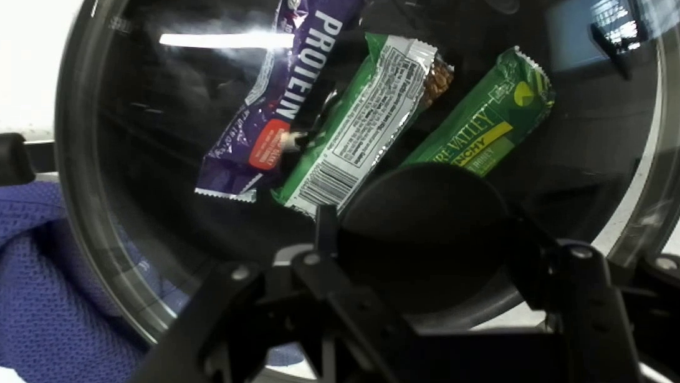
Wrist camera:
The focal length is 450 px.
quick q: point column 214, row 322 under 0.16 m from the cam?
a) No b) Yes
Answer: b)
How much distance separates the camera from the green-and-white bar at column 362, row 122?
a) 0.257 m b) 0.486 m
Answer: a)
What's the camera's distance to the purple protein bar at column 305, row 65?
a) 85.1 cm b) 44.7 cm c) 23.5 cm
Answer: c)
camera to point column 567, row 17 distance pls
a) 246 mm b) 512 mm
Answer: a)
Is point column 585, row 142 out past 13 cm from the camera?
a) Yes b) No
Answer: a)
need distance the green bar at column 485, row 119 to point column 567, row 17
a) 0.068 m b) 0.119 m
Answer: a)
